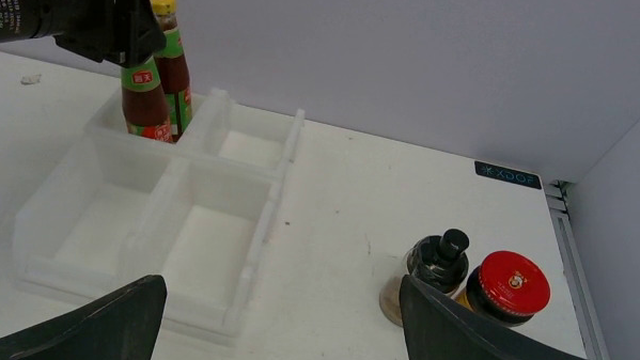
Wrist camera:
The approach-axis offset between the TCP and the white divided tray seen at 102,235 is 9.4 inches.
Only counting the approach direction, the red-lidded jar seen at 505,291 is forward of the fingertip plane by 4.8 inches.
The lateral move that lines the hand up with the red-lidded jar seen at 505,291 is 7.6 inches to the right.
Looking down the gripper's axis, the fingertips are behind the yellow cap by 16.5 inches.
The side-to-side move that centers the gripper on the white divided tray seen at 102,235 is 9.1 inches to the left.
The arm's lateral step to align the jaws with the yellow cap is 5.8 inches to the left.
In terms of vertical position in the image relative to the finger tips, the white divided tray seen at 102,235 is further up.
